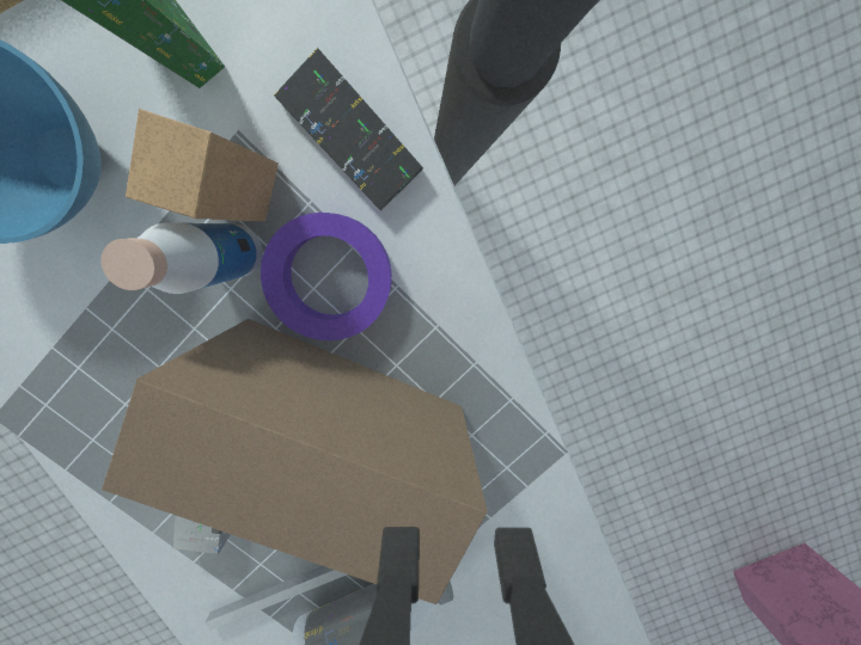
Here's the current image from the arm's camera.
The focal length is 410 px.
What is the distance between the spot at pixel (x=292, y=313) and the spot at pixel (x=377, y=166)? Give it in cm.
15.1

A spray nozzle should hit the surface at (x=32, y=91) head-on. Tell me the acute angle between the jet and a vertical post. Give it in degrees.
56

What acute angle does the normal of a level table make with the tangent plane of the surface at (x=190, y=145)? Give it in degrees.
90

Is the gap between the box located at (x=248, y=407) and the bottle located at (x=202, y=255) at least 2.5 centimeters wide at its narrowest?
yes

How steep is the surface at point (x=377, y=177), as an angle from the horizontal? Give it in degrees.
0

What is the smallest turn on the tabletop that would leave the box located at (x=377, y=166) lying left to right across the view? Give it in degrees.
47

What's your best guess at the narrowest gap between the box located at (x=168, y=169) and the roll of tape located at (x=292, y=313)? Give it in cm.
1.8

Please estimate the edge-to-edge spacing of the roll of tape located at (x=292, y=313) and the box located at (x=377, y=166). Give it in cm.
2.0

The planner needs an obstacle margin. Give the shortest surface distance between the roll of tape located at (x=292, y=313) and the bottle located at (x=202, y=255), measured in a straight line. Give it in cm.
0.8

